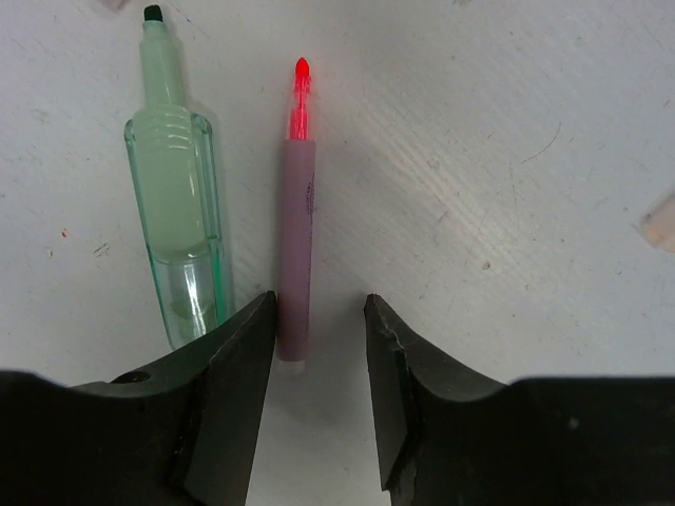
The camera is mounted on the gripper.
Guess how far the point at (651, 211) is from the lens. Use centimeters. Format: JSON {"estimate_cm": 14.3}
what's the real distance the point at (59, 181) to the point at (303, 327)
Use centimeters. Format: JSON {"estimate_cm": 9.9}
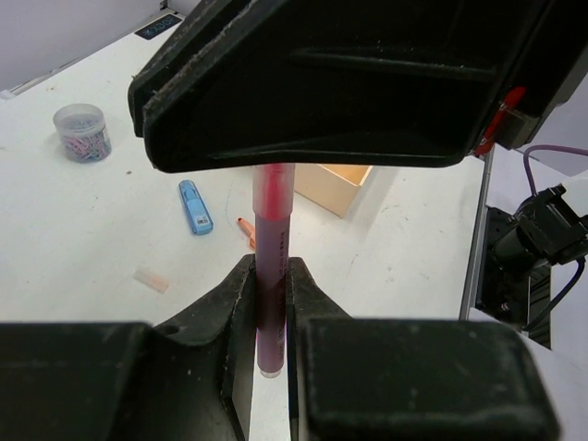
Guess how far the point at (385, 56) is from the lens. Use centimeters. Format: JSON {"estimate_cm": 8.6}
what's the real distance the point at (398, 293) to the point at (581, 182)
Use centimeters. Format: JSON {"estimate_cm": 24.0}
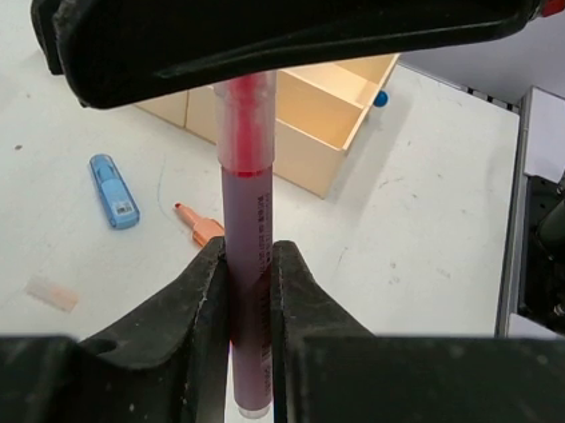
Guess how far the point at (318, 92) is from the lens. Use centimeters. Format: JSON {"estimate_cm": 53.4}
what's the real distance the point at (50, 123) to the point at (323, 259)
Use centimeters. Format: JSON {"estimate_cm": 30.6}
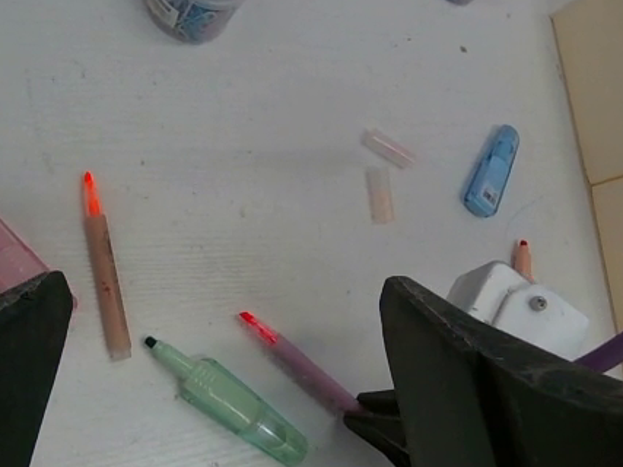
Guess how far the point at (333, 380) is from the lens. Use centimeters. Format: JSON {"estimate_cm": 36.5}
what's the real distance the point at (275, 285) to the point at (598, 146)
Use centimeters. Format: JSON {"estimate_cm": 32.5}
